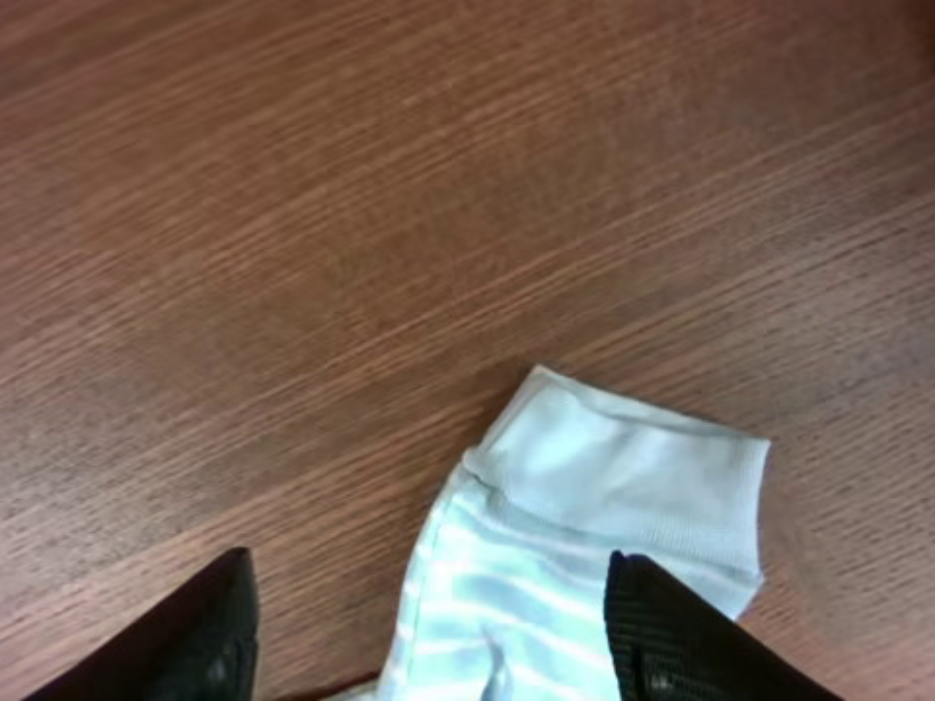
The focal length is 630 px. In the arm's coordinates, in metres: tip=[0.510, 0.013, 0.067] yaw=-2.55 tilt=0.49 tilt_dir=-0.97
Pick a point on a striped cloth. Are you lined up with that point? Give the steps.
Striped cloth: pixel (597, 476)
Where the gripper would land: (448, 494)
Gap right in the picture ≈ 0.040 m
Gap up in the picture ≈ 0.004 m
Picture right, in the arm's axes = (cos(yaw), sin(yaw)) = (cos(-2.55), sin(-2.55)) = (-0.830, -0.558)
Picture up, in the arm's axes = (-sin(yaw), cos(yaw)) = (0.558, -0.830)
Move = gap right × picture right + gap up × picture up = 0.040 × (-0.830, -0.558) + 0.004 × (0.558, -0.830) = (-0.031, -0.026) m
Goal = tip + move = (0.510, 0.013) + (-0.031, -0.026) = (0.479, -0.013) m
Length of the move = √((-0.031)² + (-0.026)²) = 0.040 m
Lined up (within 0.02 m)? 0.040 ≥ 0.02, so no
